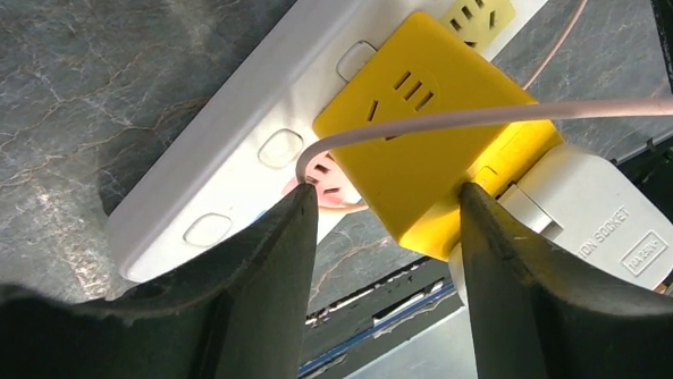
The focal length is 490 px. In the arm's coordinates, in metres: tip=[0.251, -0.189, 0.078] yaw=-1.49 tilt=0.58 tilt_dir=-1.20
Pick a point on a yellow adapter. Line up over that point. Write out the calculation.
Yellow adapter: at (415, 173)
Where the gripper would land: (385, 189)
Gap right in the image ≈ 0.009 m
Gap up in the image ≈ 0.005 m
Image right, in the arm's axes = (cos(yaw), sin(yaw)) = (cos(-1.49), sin(-1.49)) = (0.081, -0.997)
Image up, in the arm's axes = (-sin(yaw), cos(yaw)) = (0.997, 0.081)
Move = gap right × image right + gap up × image up = 0.009 × (0.081, -0.997) + 0.005 × (0.997, 0.081) = (0.006, -0.009) m
Goal = tip + move = (0.251, -0.189) + (0.006, -0.009) = (0.257, -0.198) m
Length of the move = √(0.006² + (-0.009)²) = 0.011 m
Lined up before the move (within 0.02 m)? 0.011 < 0.02, so yes
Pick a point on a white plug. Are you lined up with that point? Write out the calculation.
White plug: at (595, 218)
Where the gripper would land: (385, 189)
Gap right in the image ≈ 0.054 m
Gap up in the image ≈ -0.008 m
Image right, in the arm's axes = (cos(yaw), sin(yaw)) = (cos(-1.49), sin(-1.49)) = (0.081, -0.997)
Image up, in the arm's axes = (-sin(yaw), cos(yaw)) = (0.997, 0.081)
Move = gap right × image right + gap up × image up = 0.054 × (0.081, -0.997) + (-0.008) × (0.997, 0.081) = (-0.004, -0.054) m
Goal = tip + move = (0.251, -0.189) + (-0.004, -0.054) = (0.247, -0.243) m
Length of the move = √((-0.004)² + (-0.054)²) = 0.054 m
Lined up (within 0.02 m)? 0.054 ≥ 0.02, so no
